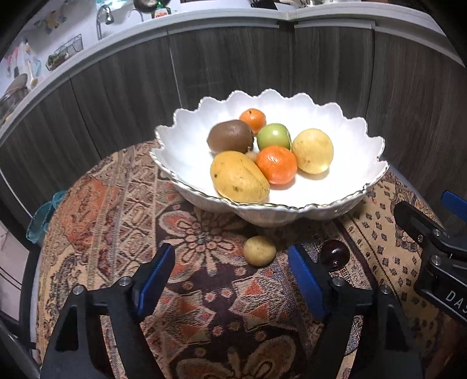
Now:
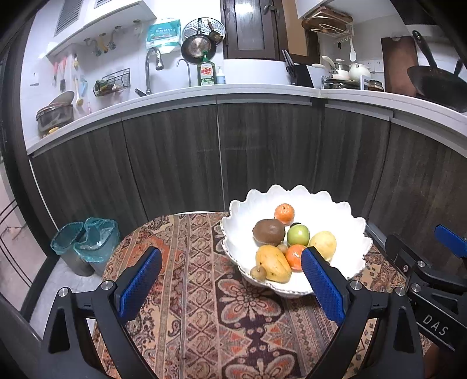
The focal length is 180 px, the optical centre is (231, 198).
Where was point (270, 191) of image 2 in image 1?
[230, 99]
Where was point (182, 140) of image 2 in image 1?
[134, 79]
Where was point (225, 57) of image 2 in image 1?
[182, 2]
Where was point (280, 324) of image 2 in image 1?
[261, 280]
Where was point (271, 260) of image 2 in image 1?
[232, 167]
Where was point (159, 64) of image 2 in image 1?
[109, 18]
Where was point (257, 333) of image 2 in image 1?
[223, 300]
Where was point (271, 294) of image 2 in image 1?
[241, 226]
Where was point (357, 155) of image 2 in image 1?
[337, 69]
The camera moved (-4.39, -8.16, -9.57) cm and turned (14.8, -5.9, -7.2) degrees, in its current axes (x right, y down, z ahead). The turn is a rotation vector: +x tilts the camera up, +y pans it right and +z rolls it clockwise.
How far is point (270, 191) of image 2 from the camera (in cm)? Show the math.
Match in image 1: (230, 99)
Lens distortion: too large to triangulate
Depth ~ 41.8 cm
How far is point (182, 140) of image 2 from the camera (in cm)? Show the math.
Match in image 1: (134, 79)
Lens distortion: too large to triangulate
Depth ~ 66.9 cm
